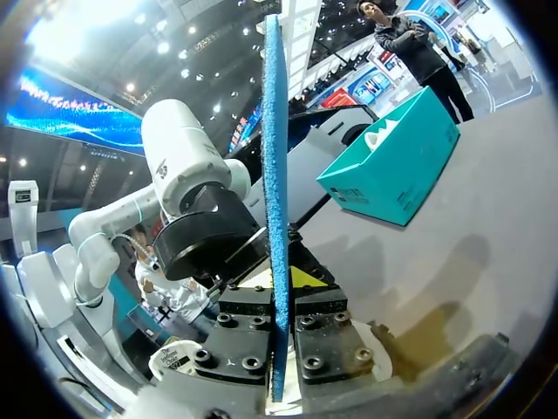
For the spot at <417, 305> and the spot at <330, 301>, which is farther from the camera?
A) the spot at <330, 301> B) the spot at <417, 305>
B

The spot at <191, 93> or the spot at <190, 73>: which one is nearer the camera?
A) the spot at <190, 73> B) the spot at <191, 93>
A

Roughly how far is the spot at <373, 295> from the spot at <167, 189> in the actual scene?
A) 295 mm B) 177 mm
A

Which is at a greater distance from the camera, the spot at <167, 189> or the spot at <279, 247>?
A) the spot at <279, 247> B) the spot at <167, 189>
B

distance from camera to the spot at <373, 295>?
A) 336 mm B) 138 mm C) 525 mm D) 215 mm
D

